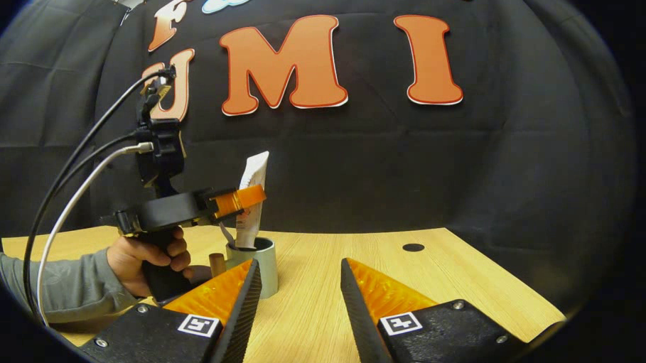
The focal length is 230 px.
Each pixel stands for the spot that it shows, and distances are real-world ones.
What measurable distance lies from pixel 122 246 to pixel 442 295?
42.5 cm

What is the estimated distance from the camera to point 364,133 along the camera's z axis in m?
0.551

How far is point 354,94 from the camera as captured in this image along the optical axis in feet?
1.705

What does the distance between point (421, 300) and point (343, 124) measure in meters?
0.513

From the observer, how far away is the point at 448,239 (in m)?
0.511

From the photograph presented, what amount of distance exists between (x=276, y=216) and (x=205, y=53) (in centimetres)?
63.1

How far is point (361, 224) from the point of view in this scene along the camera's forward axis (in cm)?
63.7

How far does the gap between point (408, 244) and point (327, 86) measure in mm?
486

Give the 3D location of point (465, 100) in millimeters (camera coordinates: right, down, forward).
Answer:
(371, -220, 464)

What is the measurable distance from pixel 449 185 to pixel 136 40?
135.9 centimetres

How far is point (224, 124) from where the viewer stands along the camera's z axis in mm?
606

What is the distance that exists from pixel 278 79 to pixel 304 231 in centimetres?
49.5

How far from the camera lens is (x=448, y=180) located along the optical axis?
1.792ft

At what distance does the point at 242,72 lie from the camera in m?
0.539

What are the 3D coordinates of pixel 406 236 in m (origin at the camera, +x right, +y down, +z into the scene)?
(0.229, 0.171, 0.580)

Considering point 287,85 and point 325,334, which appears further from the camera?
point 287,85

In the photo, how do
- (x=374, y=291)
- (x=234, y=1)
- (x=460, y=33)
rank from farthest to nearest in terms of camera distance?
(x=234, y=1), (x=460, y=33), (x=374, y=291)

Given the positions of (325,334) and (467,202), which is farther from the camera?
(467,202)

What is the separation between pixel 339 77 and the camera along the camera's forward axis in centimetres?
50.9

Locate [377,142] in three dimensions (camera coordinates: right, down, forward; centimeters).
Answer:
(13.7, -10.8, 55.3)

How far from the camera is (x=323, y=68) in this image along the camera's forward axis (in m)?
0.505

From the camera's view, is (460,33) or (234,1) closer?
(460,33)

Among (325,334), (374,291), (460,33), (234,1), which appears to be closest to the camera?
(374,291)
